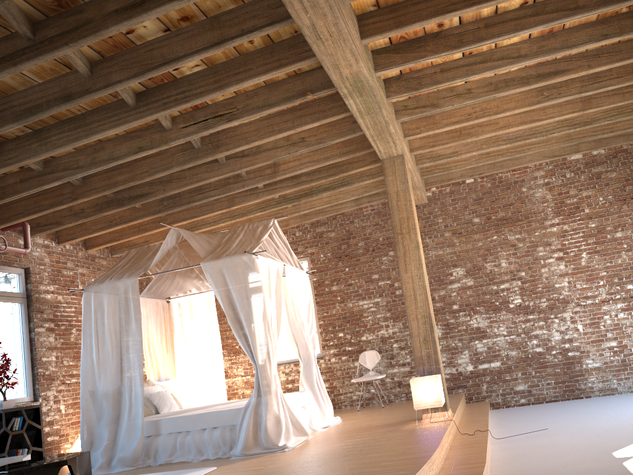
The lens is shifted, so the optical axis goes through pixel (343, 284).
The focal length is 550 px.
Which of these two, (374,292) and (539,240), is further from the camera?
(374,292)

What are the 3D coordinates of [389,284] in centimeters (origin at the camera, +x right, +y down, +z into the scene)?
(77, -1, 909)

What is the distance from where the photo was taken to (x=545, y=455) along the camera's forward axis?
194 inches

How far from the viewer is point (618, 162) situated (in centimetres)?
834

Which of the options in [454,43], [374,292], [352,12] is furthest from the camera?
[374,292]

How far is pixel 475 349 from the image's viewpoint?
8643 millimetres

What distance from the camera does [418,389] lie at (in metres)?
5.86

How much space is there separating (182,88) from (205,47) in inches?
31.9

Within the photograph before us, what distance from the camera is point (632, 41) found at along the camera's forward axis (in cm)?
563

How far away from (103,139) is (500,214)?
5.87 m

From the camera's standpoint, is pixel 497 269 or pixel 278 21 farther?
pixel 497 269

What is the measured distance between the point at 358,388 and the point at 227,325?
2.64 metres

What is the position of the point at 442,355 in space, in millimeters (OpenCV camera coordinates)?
(1600, 1134, 8760)

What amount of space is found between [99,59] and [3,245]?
328 centimetres

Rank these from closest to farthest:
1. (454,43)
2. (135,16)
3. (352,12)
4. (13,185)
(135,16), (352,12), (454,43), (13,185)

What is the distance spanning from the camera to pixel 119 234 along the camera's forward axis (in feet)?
27.6

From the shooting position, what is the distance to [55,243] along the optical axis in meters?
7.94

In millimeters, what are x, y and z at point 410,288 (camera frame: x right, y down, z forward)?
(775, 45, 6355)

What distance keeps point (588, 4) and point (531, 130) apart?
9.66 ft

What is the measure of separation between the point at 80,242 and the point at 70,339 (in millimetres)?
1551

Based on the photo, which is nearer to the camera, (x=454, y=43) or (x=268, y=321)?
(x=454, y=43)

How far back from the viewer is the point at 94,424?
6.20m

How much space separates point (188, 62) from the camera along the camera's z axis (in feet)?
14.1
